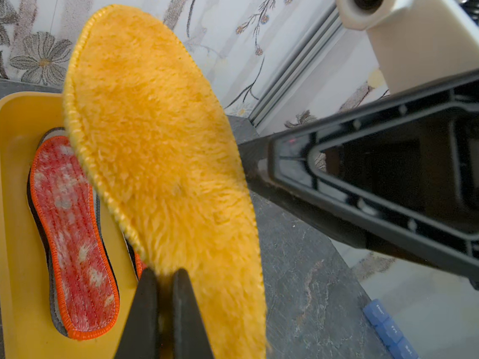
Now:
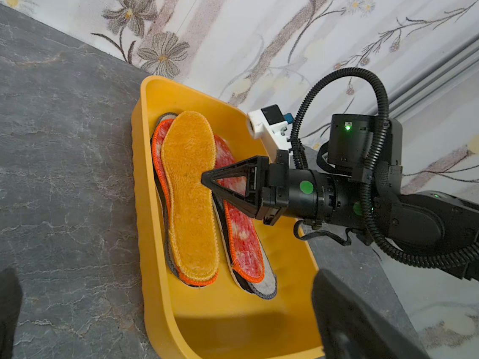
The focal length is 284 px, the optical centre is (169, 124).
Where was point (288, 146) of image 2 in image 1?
moved
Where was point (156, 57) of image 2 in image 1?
[35, 63]
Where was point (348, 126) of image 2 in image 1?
moved
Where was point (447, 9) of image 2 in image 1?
out of view
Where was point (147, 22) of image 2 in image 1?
[8, 26]
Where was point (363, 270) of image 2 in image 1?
[295, 227]
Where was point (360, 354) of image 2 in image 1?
on the gripper
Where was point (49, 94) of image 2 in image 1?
out of view
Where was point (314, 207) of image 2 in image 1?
moved
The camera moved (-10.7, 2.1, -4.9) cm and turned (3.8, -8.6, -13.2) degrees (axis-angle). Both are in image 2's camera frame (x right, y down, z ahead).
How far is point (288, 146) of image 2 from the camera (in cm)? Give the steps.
In image 1: it moved, so can't triangulate
Estimated depth ≈ 35.8 cm
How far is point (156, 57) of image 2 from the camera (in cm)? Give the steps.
In image 1: (35, 63)
Lens distortion: small
With the camera's turn undone = (35, 63) rotated by (-3.8, 8.6, 13.2) degrees = (99, 63)
Disparity in x = 99 - 156 = -57 px
Pixels from centre = 99 - 169 = -70 px
Depth = (focal length · move right - pixels from centre · move ahead) / disparity = (284 · (-10.7) - (-70) · (-4.9)) / (-57) = (-3038.8 - 343) / (-57) = -3381.8 / (-57) = 59.3 cm
